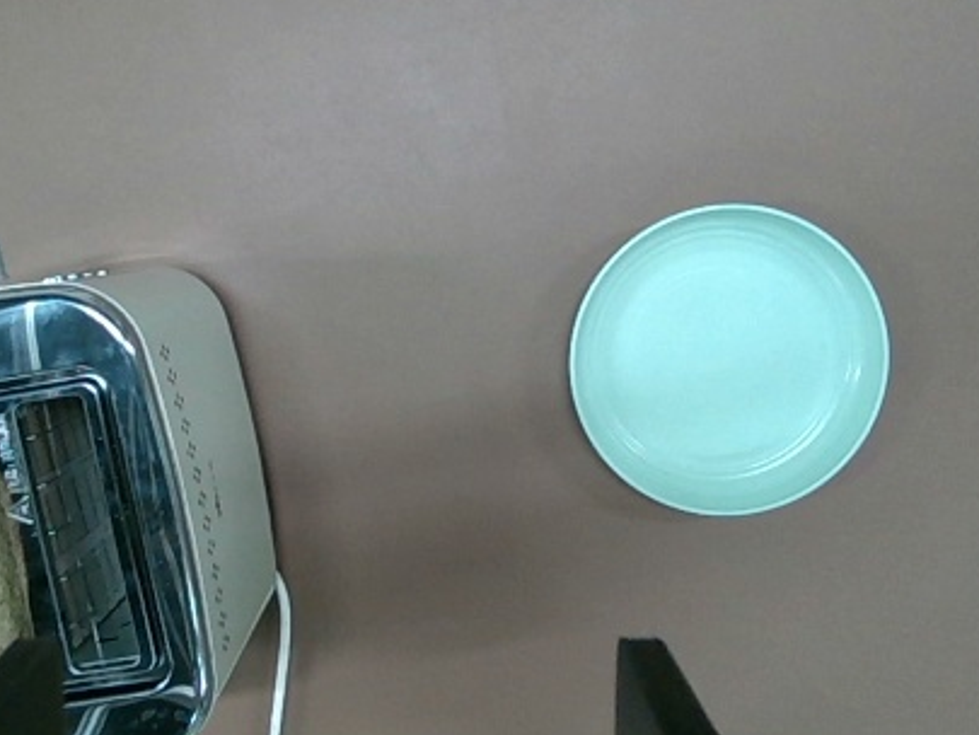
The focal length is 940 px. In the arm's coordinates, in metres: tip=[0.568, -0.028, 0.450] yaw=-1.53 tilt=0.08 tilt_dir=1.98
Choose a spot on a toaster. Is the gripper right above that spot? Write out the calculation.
Toaster: pixel (97, 378)
Where the gripper would land: (443, 314)
Error right in the image ≈ -0.159 m
Error up in the image ≈ -0.006 m
Image right, in the arm's axes = (cos(yaw), sin(yaw)) = (cos(-1.53), sin(-1.53)) = (0.041, -0.999)
Image up, in the arm's axes = (-sin(yaw), cos(yaw)) = (0.999, 0.041)
Move = error right · image right + error up · image up = -0.159 · (0.041, -0.999) + (-0.006) · (0.999, 0.041) = (-0.013, 0.159) m
New position = tip + move = (0.568, -0.028) + (-0.013, 0.159) = (0.555, 0.131) m
Length of the move = √((-0.013)² + 0.159²) = 0.160 m
Lined up (within 0.02 m)? 0.160 ≥ 0.02, so no
